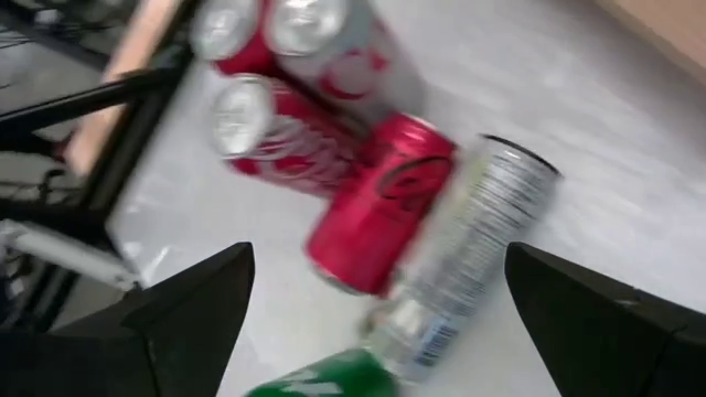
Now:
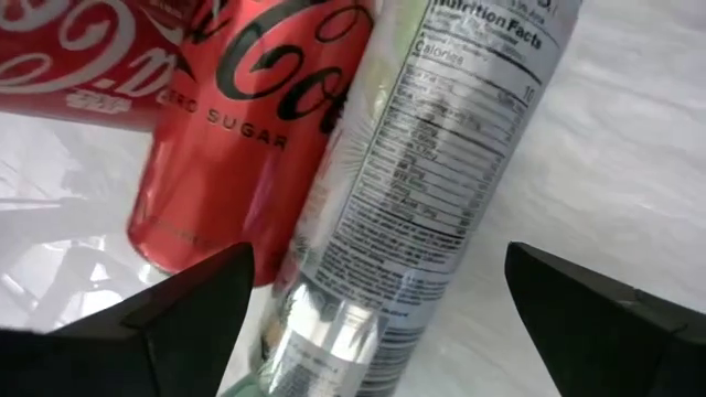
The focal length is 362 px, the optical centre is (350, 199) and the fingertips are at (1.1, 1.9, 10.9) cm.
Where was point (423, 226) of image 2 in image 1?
[466, 276]
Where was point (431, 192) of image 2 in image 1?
[472, 260]
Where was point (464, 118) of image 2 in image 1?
[492, 229]
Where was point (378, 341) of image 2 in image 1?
[436, 331]
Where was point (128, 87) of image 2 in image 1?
[320, 177]
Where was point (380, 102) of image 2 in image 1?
[453, 214]
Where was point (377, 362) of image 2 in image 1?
[433, 343]
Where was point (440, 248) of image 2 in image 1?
[473, 289]
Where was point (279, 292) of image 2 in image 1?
[384, 298]
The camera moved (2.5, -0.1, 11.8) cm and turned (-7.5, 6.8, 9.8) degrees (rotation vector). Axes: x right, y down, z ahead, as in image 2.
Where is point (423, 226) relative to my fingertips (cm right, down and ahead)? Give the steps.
Match in image 1: (466, 276)
Lens distortion: small
With the camera's turn undone = (466, 276) rotated by (7.5, -6.8, -9.8) degrees = (426, 210)
Shift in y = 210 - 226 = -16 px
Pixels from centre = 210 - 199 = 11 px
Depth = (focal length * move down - pixels from centre * move ahead) / shift = (362 * (-0.1) - 11 * 11.8) / (-16) = (-36.2 - 129.8) / (-16) = -166 / (-16) = 10.4 cm
Right of the camera = (x - centre x) * depth / focal length = (423 - 350) * 10.4 / 362 = 2.1 cm
Down from the camera = (y - centre y) * depth / focal length = (226 - 199) * 10.4 / 362 = 0.8 cm
Offset = (right, down, depth) - fingertips = (2.1, 0.8, 10.4) - (1.1, 1.9, 10.9) = (1.0, -1.1, -0.5) cm
Is that point where the fingertips would close? maybe
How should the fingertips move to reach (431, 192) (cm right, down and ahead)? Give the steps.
Match in image 1: (472, 260)
Lens distortion: small
With the camera's turn undone = (472, 260) rotated by (7.5, -6.8, -9.8) degrees = (429, 194)
Shift in x = 429 - 431 = -2 px, too small to triangulate
Estimated depth: about 10.0 cm
Right of the camera = (x - centre x) * depth / focal length = (431 - 350) * 10.0 / 362 = 2.2 cm
Down from the camera = (y - centre y) * depth / focal length = (192 - 199) * 10.0 / 362 = -0.2 cm
Offset = (right, down, depth) - fingertips = (2.2, -0.2, 10.0) - (1.1, 1.9, 10.9) = (1.1, -2.1, -0.9) cm
Is that point where the fingertips would close? no
